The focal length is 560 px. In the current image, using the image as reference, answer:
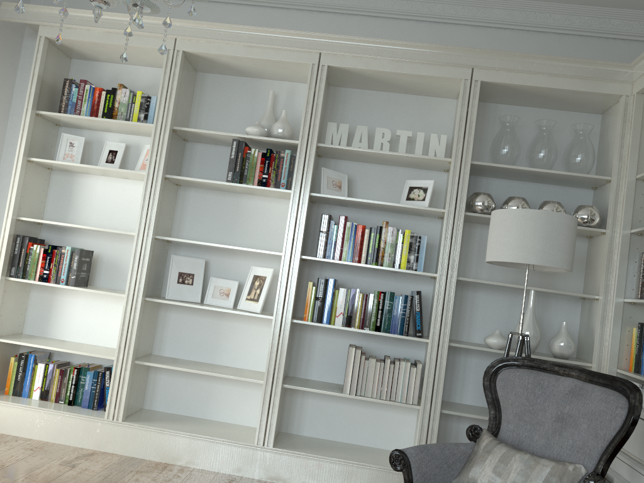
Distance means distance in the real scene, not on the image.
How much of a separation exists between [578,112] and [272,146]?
6.88 ft

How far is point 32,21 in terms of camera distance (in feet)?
12.4

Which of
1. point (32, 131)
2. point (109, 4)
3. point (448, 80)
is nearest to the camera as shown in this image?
point (109, 4)

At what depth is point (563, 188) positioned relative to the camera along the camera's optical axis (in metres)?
3.76

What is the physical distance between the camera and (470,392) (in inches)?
146

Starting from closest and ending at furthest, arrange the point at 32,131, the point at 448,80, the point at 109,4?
the point at 109,4
the point at 448,80
the point at 32,131

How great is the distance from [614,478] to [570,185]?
5.93ft

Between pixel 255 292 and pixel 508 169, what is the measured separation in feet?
5.93

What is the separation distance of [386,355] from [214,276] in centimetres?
131

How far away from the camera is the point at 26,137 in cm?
374

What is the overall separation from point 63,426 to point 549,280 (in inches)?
129

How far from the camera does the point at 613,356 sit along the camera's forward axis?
324cm

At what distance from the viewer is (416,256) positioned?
352cm

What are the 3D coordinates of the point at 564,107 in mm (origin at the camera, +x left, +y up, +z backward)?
(-1627, 901, -3743)

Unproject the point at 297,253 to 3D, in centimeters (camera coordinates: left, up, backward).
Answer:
(16, -8, -351)

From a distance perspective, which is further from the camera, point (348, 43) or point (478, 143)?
point (478, 143)

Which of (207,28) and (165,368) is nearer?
(207,28)

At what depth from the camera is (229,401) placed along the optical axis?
384cm

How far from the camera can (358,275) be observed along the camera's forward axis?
151 inches

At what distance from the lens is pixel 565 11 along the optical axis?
12.5 feet

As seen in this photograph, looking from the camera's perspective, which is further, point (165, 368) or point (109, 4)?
point (165, 368)

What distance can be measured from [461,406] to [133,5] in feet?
9.69

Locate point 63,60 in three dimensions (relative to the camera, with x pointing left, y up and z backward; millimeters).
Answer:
(1885, 1325, -4073)
